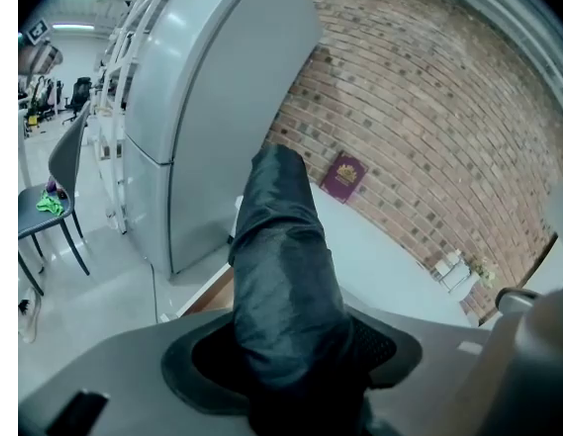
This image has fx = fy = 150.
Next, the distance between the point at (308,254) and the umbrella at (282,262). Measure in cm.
1.7 centimetres
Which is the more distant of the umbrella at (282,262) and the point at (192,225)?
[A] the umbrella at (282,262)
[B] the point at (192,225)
[B]
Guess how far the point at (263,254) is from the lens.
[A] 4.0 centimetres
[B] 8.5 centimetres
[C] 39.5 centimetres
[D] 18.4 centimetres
[B]
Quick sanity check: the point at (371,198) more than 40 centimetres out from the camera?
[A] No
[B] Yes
[B]
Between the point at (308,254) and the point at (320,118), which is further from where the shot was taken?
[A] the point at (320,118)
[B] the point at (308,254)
[A]
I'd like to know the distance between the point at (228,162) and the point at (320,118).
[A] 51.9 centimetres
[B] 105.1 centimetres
[A]
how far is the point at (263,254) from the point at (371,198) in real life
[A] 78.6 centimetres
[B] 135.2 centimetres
[A]
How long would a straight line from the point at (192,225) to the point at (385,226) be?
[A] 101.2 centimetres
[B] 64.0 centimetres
[A]
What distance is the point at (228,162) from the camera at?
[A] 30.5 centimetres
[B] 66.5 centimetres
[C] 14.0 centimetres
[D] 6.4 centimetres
[B]
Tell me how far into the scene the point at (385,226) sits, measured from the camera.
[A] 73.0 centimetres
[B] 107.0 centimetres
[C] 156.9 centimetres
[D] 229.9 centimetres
[A]
